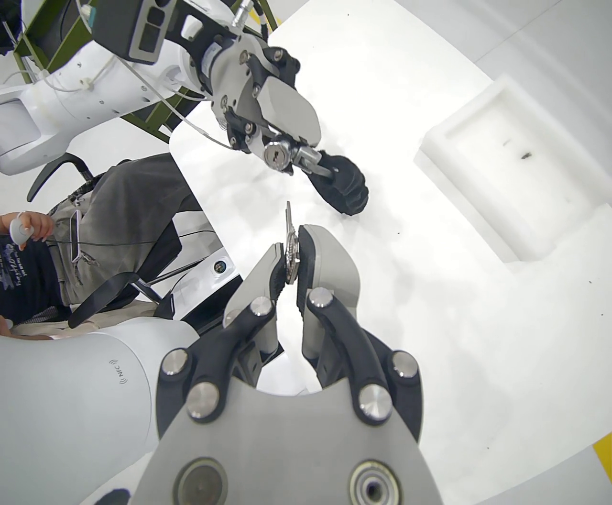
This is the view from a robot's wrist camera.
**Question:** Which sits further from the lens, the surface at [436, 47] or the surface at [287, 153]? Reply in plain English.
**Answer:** As for the surface at [287, 153] and the surface at [436, 47], the farther away is the surface at [436, 47].

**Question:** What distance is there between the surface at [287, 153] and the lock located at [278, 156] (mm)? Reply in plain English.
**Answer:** The distance of the surface at [287, 153] from the lock located at [278, 156] is about 6 mm.

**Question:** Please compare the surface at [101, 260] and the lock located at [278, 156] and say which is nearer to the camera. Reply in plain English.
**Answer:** Of the surface at [101, 260] and the lock located at [278, 156], the camera is closer to the lock located at [278, 156].

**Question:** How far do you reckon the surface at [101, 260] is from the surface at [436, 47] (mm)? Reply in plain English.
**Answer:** In the real scene, the surface at [101, 260] and the surface at [436, 47] are separated by 987 mm, point to point.

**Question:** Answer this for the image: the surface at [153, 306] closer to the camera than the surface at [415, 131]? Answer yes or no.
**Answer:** no

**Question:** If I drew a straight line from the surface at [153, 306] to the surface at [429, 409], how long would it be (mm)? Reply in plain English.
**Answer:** The direct distance between the surface at [153, 306] and the surface at [429, 409] works out to 987 mm.

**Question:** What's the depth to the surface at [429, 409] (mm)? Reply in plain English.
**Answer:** From the lens, the surface at [429, 409] is about 370 mm away.

